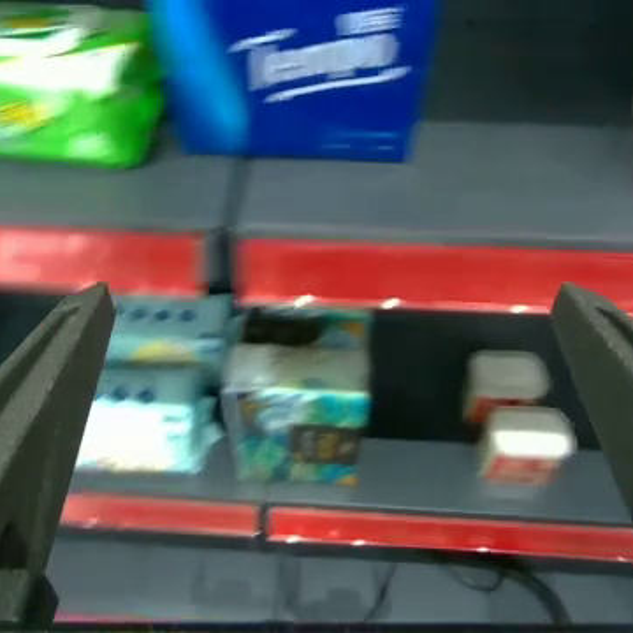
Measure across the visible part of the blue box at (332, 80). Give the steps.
Real size ~ 15.8 cm
Edges: (167, 80), (424, 80)
Size in the image = 424 - 167 = 257 px
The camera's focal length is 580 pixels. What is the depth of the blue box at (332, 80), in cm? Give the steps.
Depth = focal length * real size / size in the image = 580 * 15.8 / 257 = 35.7 cm
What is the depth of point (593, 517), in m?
0.635
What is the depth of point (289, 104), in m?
0.365
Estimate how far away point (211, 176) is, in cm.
38.5
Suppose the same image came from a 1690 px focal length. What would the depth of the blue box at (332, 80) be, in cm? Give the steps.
Depth = focal length * real size / size in the image = 1690 * 15.8 / 257 = 103.9 cm
